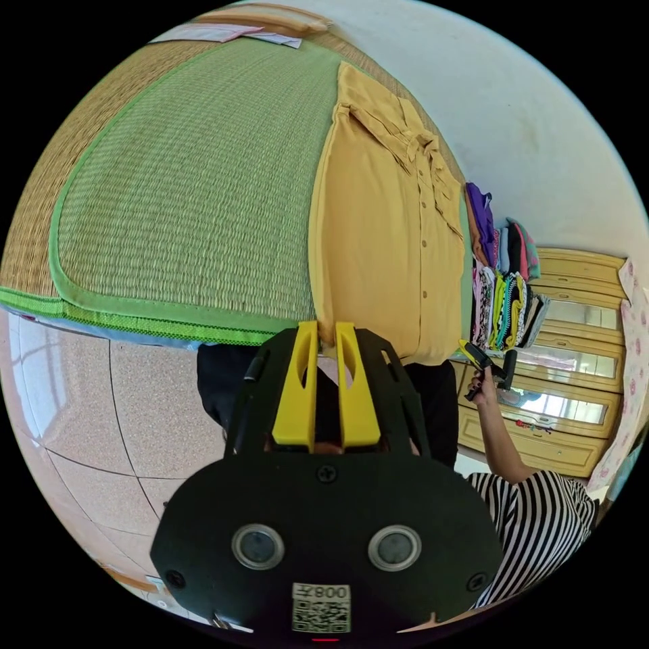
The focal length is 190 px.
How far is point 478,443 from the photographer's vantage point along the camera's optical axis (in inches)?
54.42

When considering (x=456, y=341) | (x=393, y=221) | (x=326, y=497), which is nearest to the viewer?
(x=326, y=497)

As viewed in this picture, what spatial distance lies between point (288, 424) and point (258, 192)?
0.234m

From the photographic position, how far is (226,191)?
154 mm

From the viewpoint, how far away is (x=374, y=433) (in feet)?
0.206

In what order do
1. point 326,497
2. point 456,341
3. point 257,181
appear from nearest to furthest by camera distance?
point 326,497, point 257,181, point 456,341

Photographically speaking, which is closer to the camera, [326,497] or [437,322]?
[326,497]

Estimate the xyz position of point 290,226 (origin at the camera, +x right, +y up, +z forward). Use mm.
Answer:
(-47, 126, 209)

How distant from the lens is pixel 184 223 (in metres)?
0.134

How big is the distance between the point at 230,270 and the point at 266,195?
3.98 inches

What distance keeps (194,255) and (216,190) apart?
0.078m

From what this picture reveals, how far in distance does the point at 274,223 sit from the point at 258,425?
0.210 metres

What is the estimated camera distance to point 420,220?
1.253ft

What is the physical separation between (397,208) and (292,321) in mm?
321

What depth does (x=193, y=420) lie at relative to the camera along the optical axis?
2.300 ft

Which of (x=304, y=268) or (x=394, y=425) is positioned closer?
(x=394, y=425)

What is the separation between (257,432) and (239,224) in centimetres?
19.8

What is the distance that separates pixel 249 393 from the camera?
0.248 feet

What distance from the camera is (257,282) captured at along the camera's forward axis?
0.189m

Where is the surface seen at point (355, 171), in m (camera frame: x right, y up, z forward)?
(0.047, 0.277, 0.260)

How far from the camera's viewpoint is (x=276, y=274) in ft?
0.663

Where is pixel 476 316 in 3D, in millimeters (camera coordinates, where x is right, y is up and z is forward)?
(854, 77, 889)

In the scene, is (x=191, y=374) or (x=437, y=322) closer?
(x=437, y=322)
